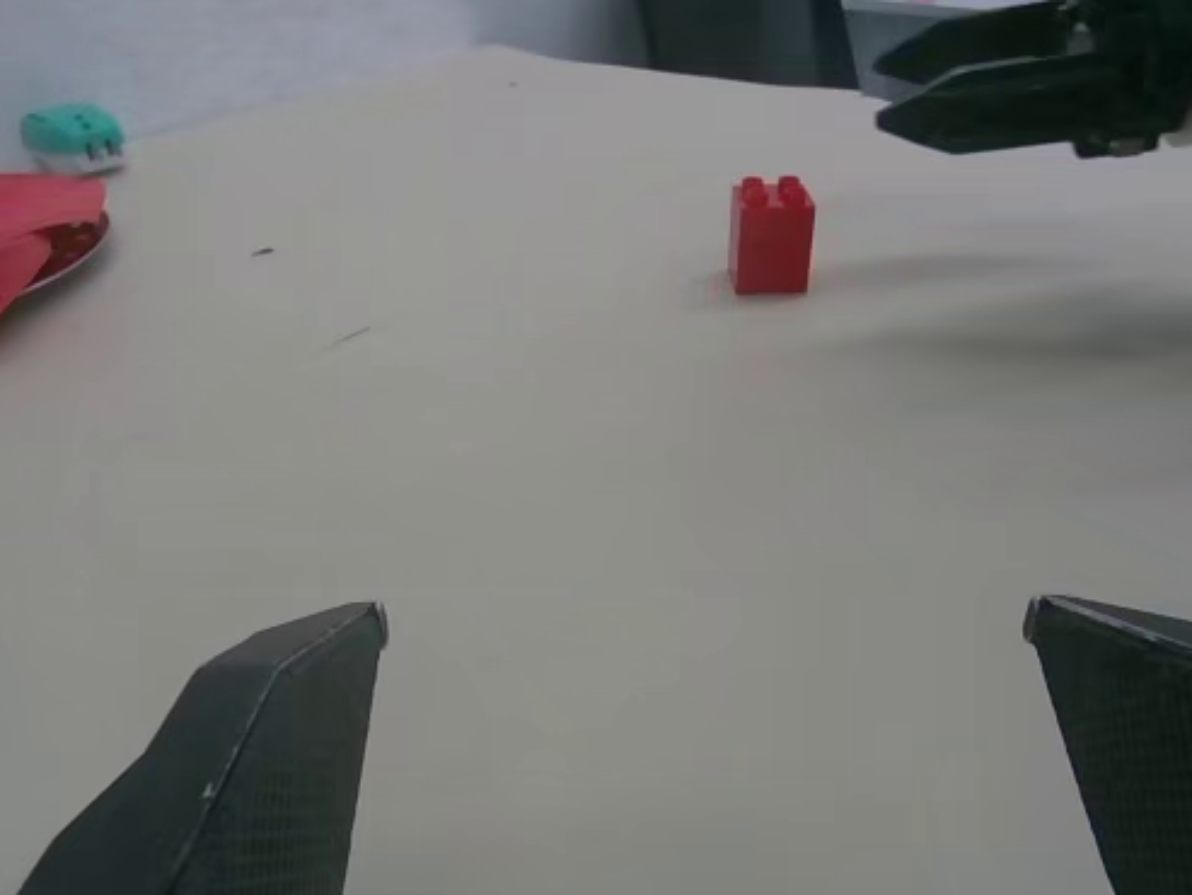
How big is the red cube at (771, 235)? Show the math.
Physical span ~ 4.2 cm
Edges: (771, 187), (771, 293)
Span in pixels = 293 - 187 = 106 px
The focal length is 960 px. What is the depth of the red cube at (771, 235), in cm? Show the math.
Distance = focal length * physical span / span in pixels = 960 * 4.2 / 106 = 38.0 cm
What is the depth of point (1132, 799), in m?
0.082
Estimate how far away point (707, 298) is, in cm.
39.7
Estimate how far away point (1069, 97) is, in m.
0.306
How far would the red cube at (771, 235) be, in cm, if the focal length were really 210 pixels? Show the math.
Distance = focal length * physical span / span in pixels = 210 * 4.2 / 106 = 8.3 cm
